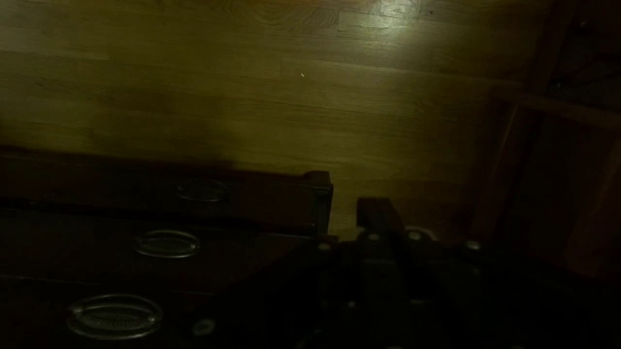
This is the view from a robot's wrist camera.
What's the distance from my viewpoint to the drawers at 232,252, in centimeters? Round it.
56
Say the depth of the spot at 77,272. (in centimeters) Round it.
48
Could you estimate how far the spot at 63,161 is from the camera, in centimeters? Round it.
82
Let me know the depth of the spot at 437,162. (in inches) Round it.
38
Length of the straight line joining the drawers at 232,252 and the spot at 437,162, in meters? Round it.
0.64
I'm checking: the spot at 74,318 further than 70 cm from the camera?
No.
